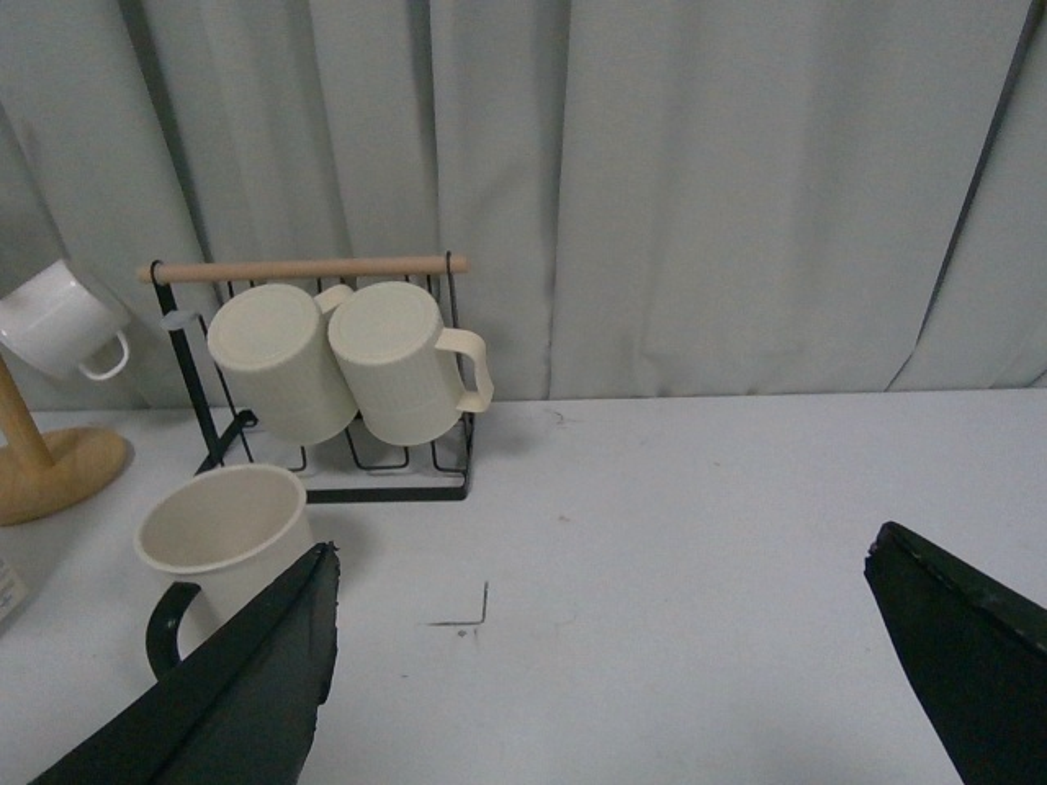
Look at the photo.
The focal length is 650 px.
* **the cup at (395, 347) - width (millimeters):** 86
* **camera-nearest of the cup at (395, 347) and the wooden stand at (53, 470):** cup
